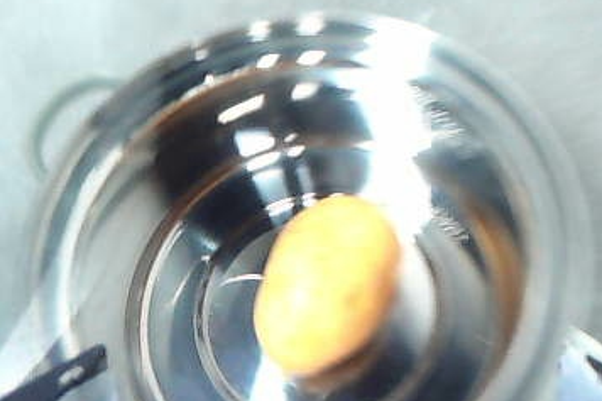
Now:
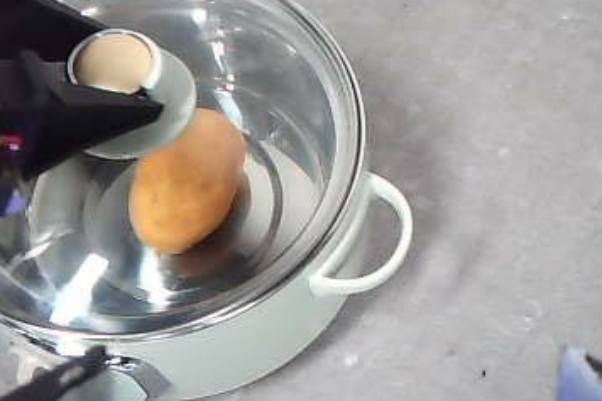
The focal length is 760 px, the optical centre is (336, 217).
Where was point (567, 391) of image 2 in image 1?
on the gripper
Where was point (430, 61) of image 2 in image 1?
out of view
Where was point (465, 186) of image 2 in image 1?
out of view
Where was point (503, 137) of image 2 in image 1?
out of view
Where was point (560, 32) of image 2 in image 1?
out of view
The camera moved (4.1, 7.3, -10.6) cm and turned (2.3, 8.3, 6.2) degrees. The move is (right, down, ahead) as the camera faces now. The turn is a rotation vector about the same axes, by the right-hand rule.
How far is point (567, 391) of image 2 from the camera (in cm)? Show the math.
In image 1: it moves with the camera, so can't triangulate
Depth ≈ 12.8 cm
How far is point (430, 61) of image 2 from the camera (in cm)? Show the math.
In image 1: out of view, so can't triangulate
Depth ≈ 60.1 cm
